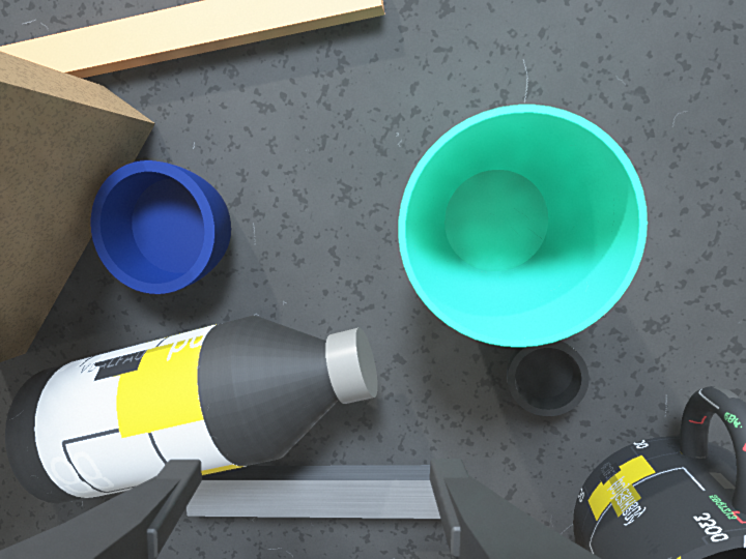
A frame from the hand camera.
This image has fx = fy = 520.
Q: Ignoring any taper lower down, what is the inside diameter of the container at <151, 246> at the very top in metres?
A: About 0.050 meters
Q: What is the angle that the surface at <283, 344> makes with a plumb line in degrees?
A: About 25 deg
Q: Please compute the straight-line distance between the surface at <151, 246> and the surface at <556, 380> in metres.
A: About 0.203 meters
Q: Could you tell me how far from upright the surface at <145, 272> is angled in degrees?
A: About 6 deg
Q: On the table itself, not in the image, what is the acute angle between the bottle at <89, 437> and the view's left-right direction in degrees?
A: About 16 deg
